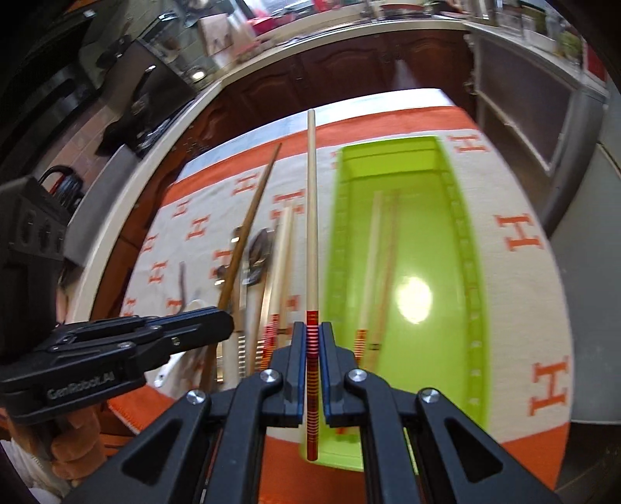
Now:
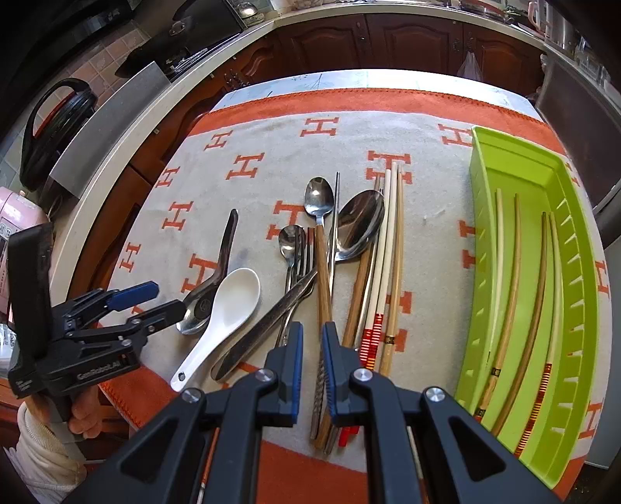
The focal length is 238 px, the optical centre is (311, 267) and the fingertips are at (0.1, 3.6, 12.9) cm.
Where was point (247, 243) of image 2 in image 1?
[199, 284]
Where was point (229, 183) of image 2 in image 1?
[188, 243]
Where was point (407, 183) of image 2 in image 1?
[299, 213]
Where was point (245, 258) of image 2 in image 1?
[199, 294]
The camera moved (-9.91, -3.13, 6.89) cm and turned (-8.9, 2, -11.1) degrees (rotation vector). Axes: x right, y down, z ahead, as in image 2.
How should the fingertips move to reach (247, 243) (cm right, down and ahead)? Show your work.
In image 1: (199, 284)
Lens distortion: too large to triangulate
Depth: about 22.6 cm
Right of the camera: about -6.3 cm
Down from the camera: about -2.3 cm
Offset = (right, down, depth) - fingertips = (-6.3, -2.3, 22.6) - (0.1, 3.6, 12.9) = (-6.4, -5.9, 9.7) cm
Would closing now pinch that exact spot? no
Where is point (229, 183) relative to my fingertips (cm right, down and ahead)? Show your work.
In image 1: (188, 243)
Lens distortion: too large to triangulate
Depth: about 27.1 cm
Right of the camera: about -10.2 cm
Down from the camera: about -10.4 cm
Offset = (right, down, depth) - fingertips = (-10.2, -10.4, 27.1) - (0.1, 3.6, 12.9) = (-10.3, -14.0, 14.2) cm
Would closing now pinch that exact spot? no
